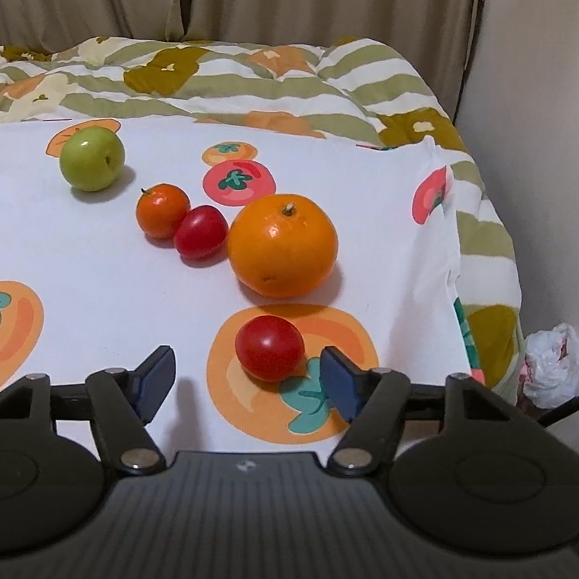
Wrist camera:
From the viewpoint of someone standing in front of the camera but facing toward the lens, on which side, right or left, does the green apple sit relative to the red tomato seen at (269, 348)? Right
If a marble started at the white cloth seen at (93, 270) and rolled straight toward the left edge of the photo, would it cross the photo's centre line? No
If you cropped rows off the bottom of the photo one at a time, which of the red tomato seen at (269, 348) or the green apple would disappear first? The red tomato
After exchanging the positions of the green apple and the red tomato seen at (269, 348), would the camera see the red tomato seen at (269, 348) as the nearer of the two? No
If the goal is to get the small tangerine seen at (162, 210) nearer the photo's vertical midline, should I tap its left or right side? Left
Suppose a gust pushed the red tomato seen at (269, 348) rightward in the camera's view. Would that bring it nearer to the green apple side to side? No
